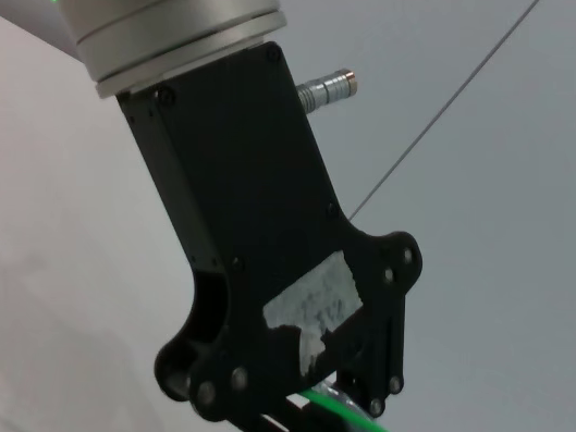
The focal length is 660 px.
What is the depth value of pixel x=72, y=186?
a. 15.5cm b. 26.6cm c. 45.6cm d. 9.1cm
c
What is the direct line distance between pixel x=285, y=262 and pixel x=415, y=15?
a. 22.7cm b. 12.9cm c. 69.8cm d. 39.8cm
d
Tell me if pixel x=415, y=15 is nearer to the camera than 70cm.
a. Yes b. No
a
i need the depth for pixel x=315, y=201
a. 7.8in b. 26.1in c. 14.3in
a
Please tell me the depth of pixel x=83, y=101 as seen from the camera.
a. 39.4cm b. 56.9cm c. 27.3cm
b
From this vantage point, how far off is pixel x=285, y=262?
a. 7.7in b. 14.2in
a
